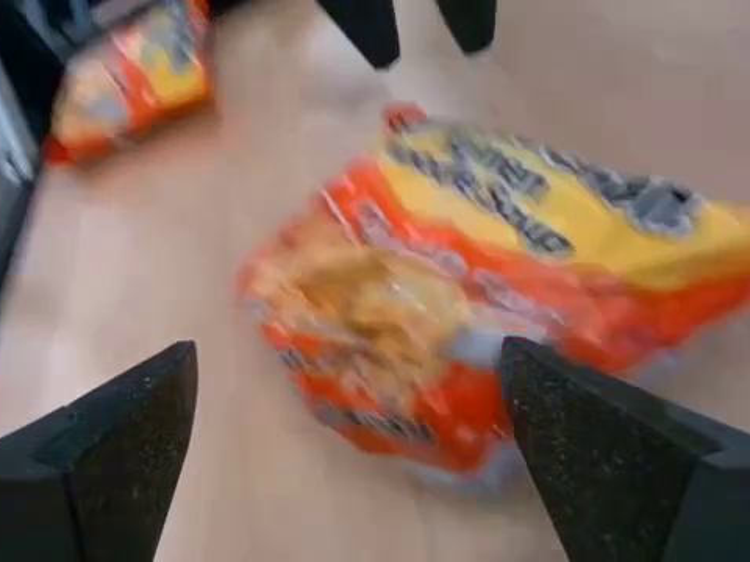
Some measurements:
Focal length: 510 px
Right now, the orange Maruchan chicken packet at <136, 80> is 28 cm from the gripper tips.
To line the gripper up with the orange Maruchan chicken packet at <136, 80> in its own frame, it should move 11 cm left and 6 cm up.
